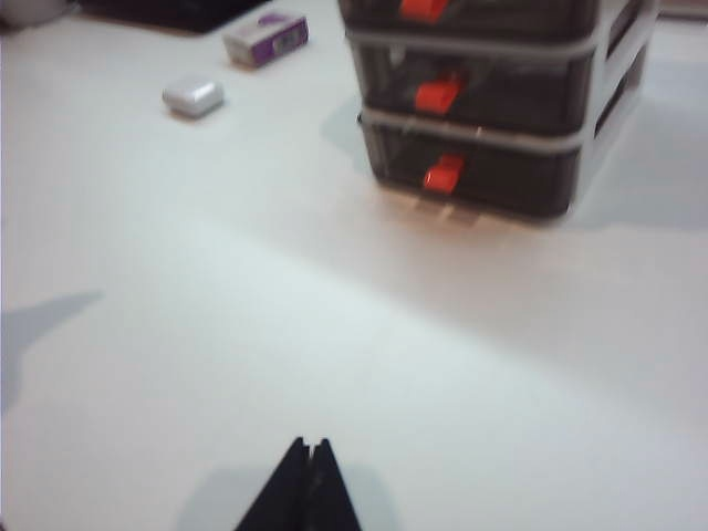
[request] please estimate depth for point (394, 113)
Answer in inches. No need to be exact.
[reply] 11 inches.
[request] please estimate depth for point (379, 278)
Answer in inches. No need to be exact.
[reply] 11 inches.
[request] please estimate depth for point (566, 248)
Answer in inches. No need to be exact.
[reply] 11 inches.
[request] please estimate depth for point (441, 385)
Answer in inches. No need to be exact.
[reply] 9 inches.
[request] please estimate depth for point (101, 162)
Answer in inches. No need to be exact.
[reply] 17 inches.
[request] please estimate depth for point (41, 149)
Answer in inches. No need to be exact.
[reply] 19 inches.
